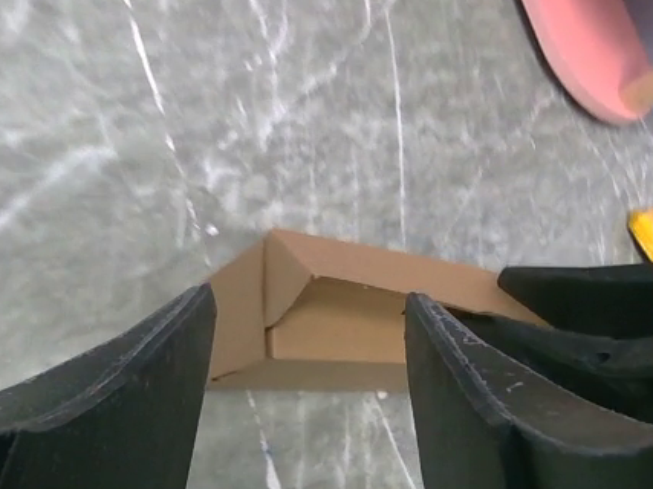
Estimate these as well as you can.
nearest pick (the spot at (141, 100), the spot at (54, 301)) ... spot at (54, 301)
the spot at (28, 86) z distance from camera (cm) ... 31.1
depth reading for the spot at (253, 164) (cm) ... 37.1
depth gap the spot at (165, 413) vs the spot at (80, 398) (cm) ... 2.9
